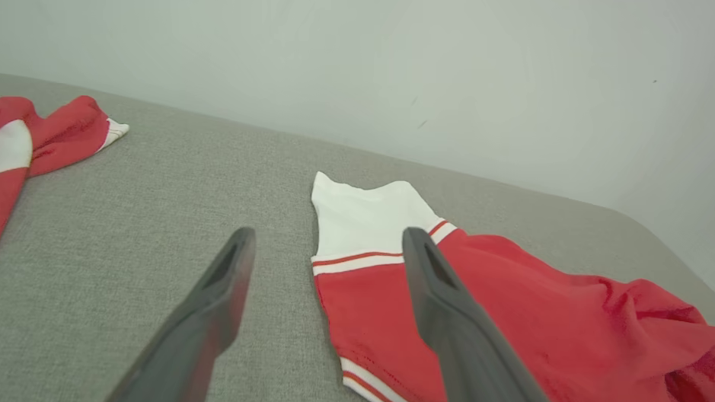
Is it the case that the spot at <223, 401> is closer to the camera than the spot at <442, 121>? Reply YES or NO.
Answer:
YES.
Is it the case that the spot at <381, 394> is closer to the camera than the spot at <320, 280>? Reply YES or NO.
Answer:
YES.
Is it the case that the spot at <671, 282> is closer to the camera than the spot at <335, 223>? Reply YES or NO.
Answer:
NO.
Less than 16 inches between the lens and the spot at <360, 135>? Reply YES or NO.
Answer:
NO.
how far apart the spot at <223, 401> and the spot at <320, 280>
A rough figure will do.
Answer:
roughly 4 inches
